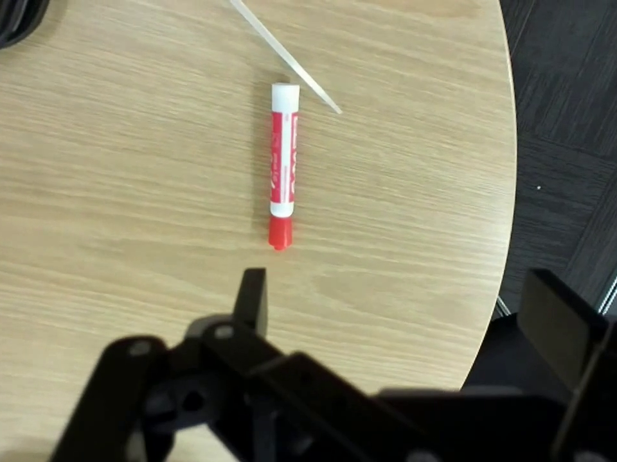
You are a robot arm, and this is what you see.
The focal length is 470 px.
depth order point <397, 300> vs point <360, 409> - farther	point <397, 300>
point <31, 319> depth from viewpoint	0.36 m
camera-to-point <234, 289> distance	0.37 m
